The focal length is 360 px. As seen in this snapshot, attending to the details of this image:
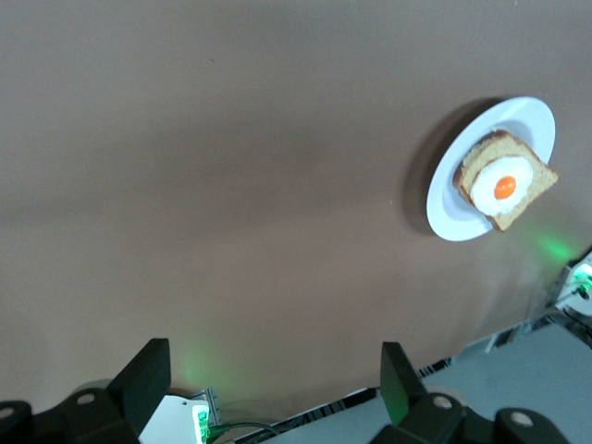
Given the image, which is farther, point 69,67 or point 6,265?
point 6,265

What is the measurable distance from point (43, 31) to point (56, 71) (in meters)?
0.027

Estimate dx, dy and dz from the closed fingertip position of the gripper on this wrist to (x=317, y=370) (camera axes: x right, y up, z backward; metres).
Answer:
(0.046, -0.208, -0.505)

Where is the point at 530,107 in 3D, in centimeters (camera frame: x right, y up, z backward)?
(29.8, 15.2, -45.8)

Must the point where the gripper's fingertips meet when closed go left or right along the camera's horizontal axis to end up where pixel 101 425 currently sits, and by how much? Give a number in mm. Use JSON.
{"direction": "left", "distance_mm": 40}

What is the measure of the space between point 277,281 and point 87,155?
28.1 centimetres

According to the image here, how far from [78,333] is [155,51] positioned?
332 millimetres

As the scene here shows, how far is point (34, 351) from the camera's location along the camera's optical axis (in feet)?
1.352

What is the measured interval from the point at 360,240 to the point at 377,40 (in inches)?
10.36

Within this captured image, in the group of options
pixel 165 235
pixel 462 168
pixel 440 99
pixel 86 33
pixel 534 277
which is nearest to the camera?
pixel 86 33

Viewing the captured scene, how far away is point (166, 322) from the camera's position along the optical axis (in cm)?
46.4

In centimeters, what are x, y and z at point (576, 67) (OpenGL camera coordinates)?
(39.0, 22.2, -49.9)

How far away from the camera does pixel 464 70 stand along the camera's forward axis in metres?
0.430

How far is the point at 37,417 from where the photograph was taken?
0.104 m

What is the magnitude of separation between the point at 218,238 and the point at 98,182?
0.461ft

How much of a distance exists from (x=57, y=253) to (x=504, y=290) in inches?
32.64

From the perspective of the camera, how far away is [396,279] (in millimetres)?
610

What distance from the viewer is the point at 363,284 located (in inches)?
22.87

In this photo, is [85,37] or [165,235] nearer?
[85,37]

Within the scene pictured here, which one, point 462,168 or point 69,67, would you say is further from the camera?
point 462,168

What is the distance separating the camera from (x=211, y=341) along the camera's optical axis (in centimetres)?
51.7

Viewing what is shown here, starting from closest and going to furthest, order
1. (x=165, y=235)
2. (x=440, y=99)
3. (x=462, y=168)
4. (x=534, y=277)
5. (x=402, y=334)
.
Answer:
1. (x=165, y=235)
2. (x=440, y=99)
3. (x=462, y=168)
4. (x=402, y=334)
5. (x=534, y=277)

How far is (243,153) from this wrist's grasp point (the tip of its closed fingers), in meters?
0.260

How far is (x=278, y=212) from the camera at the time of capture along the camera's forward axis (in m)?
0.438

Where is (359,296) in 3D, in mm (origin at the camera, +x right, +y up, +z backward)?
(100, -117, -595)

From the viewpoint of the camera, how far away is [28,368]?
16.59 inches

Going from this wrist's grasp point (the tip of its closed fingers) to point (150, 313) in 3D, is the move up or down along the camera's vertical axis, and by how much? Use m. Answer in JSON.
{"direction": "down", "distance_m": 0.047}
